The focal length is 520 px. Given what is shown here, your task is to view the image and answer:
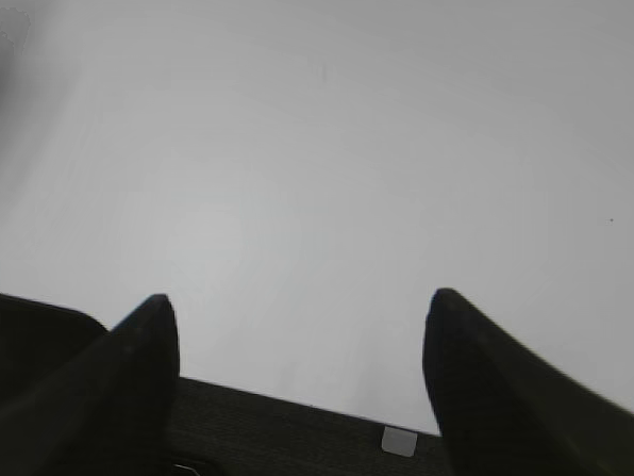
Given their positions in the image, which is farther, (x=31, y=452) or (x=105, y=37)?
(x=105, y=37)

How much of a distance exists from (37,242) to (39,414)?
0.30 metres

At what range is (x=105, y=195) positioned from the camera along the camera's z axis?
0.35 meters

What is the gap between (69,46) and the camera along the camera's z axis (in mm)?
393

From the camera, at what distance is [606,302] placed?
0.33 metres

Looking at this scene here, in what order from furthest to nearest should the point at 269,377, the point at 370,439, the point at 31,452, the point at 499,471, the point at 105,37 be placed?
the point at 370,439, the point at 105,37, the point at 269,377, the point at 499,471, the point at 31,452

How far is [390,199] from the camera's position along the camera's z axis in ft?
1.15

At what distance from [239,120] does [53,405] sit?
316 millimetres

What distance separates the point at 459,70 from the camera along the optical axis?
393 millimetres

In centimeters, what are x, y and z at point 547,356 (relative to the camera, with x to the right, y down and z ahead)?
(13.7, 7.0, 31.6)

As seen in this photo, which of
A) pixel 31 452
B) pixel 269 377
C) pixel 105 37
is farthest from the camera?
pixel 105 37

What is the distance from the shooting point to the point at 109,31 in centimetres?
39.9

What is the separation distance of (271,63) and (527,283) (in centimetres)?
23.8

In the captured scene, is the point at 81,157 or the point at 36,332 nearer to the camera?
the point at 36,332

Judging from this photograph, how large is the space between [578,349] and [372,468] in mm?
681

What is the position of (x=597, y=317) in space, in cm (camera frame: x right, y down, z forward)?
(17.1, 4.9, 32.6)

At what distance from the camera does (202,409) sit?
36.94 inches

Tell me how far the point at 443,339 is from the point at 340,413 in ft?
0.70

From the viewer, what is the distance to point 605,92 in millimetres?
389

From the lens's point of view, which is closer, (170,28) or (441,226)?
(441,226)

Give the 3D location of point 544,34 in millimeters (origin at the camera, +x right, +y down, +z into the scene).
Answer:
(177, -158, 408)

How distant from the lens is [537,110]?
381 mm

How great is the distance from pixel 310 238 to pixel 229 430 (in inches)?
27.19
